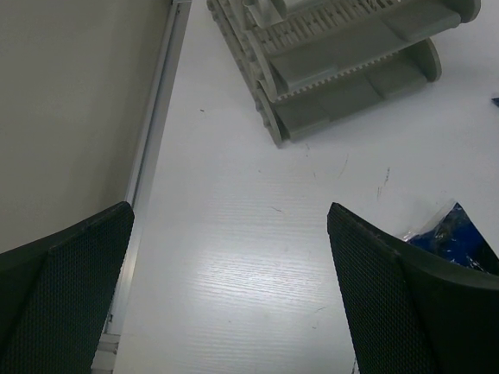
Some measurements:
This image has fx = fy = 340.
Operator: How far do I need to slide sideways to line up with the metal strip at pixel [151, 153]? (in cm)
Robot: The side offset from the fingertips to the metal strip at pixel [151, 153] works out to 13.5 centimeters to the left.
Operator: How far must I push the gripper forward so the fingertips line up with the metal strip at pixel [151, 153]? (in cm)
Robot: Projected onto the approach axis, the distance from the fingertips to the metal strip at pixel [151, 153] comes to 26.8 centimeters.
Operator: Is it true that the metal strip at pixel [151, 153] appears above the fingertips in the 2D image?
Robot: Yes.
